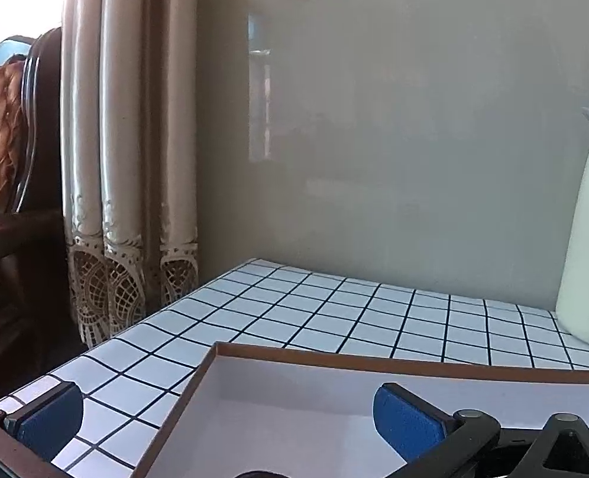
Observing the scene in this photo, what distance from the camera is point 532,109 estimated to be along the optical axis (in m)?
0.501

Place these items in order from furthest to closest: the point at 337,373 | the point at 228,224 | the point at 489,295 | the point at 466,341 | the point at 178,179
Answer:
the point at 228,224, the point at 178,179, the point at 489,295, the point at 466,341, the point at 337,373

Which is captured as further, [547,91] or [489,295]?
[489,295]

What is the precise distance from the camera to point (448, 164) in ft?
1.824

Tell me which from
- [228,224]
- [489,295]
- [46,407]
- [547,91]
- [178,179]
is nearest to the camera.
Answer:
[46,407]

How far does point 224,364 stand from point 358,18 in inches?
19.66

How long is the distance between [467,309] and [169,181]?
43.4 cm

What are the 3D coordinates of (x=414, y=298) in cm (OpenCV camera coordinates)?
(15.3, 7.2, 54.3)

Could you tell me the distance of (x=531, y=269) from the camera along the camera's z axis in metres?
0.534

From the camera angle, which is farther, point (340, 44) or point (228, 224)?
point (228, 224)

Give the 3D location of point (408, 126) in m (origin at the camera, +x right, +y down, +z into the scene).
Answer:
(0.154, -0.151, 0.568)

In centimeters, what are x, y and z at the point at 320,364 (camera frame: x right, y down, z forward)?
(1.9, 8.3, 28.7)

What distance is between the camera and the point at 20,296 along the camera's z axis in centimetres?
60.9

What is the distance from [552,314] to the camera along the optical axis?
50.1 centimetres

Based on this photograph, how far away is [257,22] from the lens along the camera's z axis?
612 millimetres

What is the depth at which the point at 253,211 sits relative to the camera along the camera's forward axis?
0.669m

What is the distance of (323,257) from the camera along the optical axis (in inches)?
25.21

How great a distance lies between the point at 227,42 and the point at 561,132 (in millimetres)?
495

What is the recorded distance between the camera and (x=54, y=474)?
6.2cm

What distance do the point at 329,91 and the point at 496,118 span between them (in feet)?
0.759

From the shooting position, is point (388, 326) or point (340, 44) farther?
point (340, 44)

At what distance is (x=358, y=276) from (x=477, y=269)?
0.557 feet

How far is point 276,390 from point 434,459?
0.742 ft
